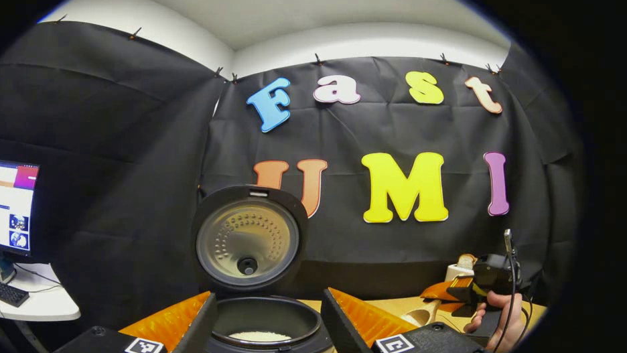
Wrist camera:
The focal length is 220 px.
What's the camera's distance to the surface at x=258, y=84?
115 cm
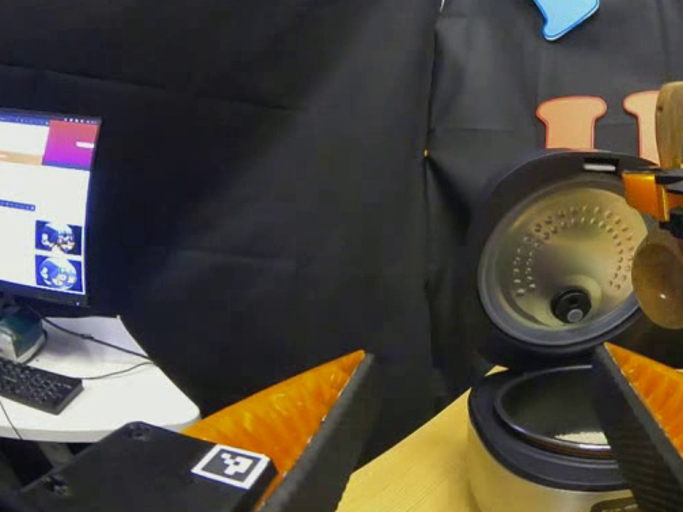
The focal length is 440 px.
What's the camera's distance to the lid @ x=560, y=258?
37 cm
